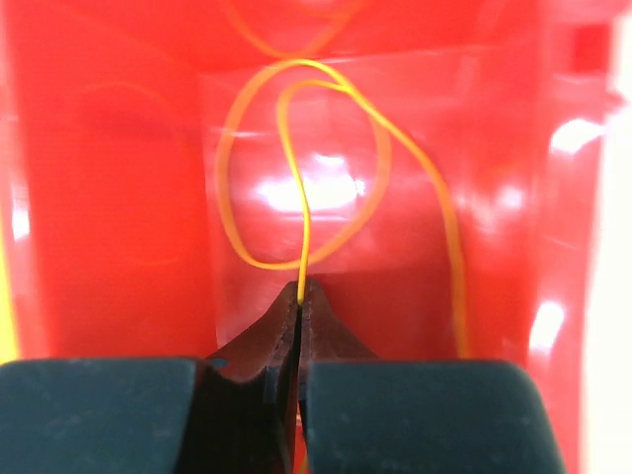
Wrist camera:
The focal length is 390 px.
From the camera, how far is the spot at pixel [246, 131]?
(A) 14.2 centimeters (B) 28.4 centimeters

(A)

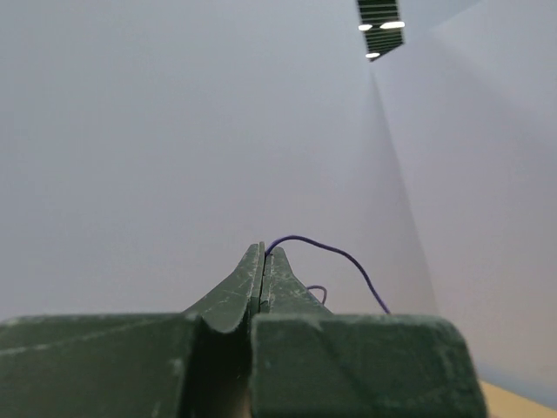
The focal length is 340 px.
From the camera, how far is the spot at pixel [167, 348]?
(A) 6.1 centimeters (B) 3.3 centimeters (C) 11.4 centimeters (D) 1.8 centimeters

(B)

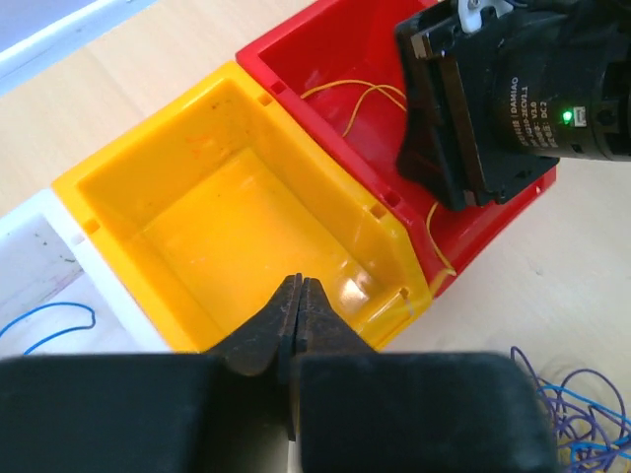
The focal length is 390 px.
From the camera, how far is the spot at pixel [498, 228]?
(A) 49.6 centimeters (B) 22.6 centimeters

(B)

